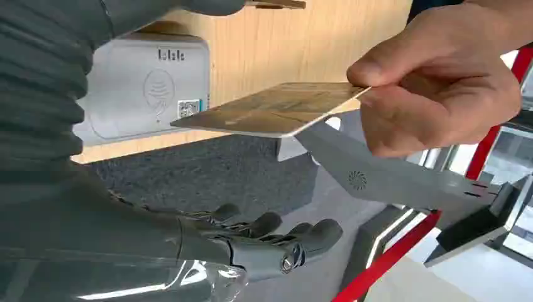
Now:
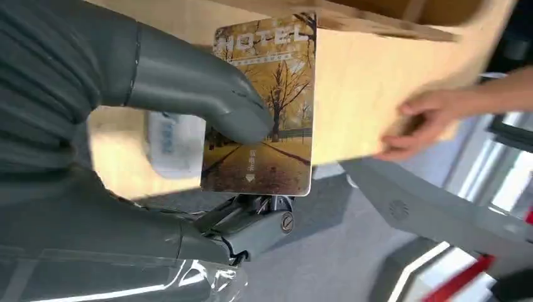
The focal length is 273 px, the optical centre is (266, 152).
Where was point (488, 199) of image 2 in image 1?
[445, 165]
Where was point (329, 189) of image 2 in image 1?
[296, 169]
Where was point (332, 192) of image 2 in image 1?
[299, 172]
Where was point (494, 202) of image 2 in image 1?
[450, 168]
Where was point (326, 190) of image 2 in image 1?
[294, 170]
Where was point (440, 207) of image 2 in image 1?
[393, 172]
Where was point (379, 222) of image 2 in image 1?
[348, 196]
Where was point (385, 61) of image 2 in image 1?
[298, 29]
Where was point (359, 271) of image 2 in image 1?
[334, 245]
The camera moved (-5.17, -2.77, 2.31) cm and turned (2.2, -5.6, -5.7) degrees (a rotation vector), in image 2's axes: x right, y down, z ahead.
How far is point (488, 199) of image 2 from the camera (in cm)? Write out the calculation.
Match in image 1: (445, 165)
Lens distortion: small
Without the rotation = (445, 165) rotated by (-2.2, 5.6, 5.7) degrees = (484, 197)
Parallax in x = 484 − 488 = -4 px, too small to triangulate
Depth ≈ 351.0 cm
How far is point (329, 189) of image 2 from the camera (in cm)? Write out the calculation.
Match in image 1: (296, 169)
Lens distortion: small
Without the rotation = (296, 169) rotated by (-2.2, 5.6, 5.7) degrees = (321, 184)
Parallax in x = 321 − 329 = -8 px, too small to triangulate
Depth ≈ 175.8 cm
